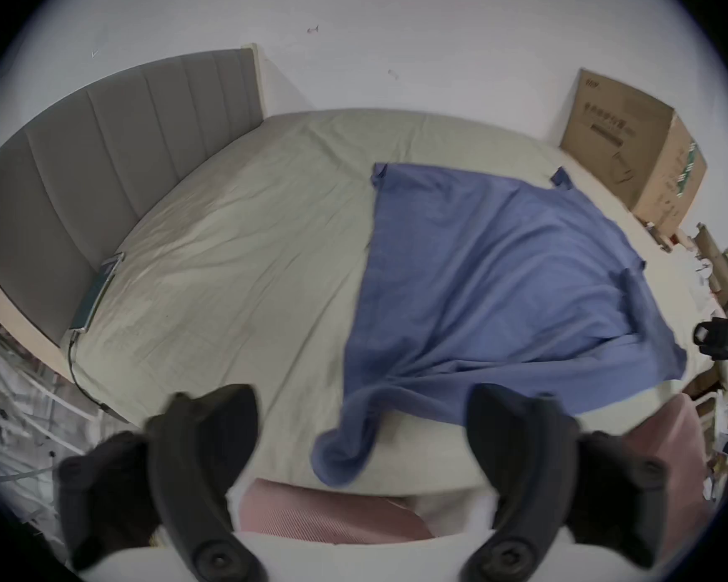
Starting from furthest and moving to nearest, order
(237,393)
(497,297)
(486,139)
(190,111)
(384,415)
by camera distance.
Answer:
(486,139) → (190,111) → (497,297) → (384,415) → (237,393)

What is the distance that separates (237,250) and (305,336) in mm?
162

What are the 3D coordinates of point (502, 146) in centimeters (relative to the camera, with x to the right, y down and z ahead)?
(44.8, -46.1, 58.5)

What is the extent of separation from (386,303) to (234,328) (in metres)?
0.150

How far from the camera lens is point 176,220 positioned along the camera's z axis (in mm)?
331

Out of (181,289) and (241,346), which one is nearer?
(241,346)

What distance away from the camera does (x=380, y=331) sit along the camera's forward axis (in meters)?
0.203

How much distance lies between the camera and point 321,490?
5.02 inches

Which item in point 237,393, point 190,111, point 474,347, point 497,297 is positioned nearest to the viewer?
point 237,393

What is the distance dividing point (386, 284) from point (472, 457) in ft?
0.576

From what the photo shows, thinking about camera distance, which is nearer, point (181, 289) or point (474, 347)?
point (474, 347)

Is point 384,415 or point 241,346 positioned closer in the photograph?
point 384,415

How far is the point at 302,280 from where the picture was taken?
245 mm

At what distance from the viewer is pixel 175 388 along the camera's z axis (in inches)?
6.44

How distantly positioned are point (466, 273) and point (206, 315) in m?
0.285

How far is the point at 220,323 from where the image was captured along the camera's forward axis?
21.0 centimetres

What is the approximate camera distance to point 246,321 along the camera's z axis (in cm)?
21.2

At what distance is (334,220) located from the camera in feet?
1.016

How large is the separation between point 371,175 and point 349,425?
389mm

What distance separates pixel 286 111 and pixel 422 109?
61.7 cm

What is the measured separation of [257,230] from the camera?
300 millimetres

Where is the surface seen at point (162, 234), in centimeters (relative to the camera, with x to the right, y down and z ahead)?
(-34.9, -9.6, 30.7)

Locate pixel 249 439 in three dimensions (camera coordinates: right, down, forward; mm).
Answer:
(-46, 61, 77)
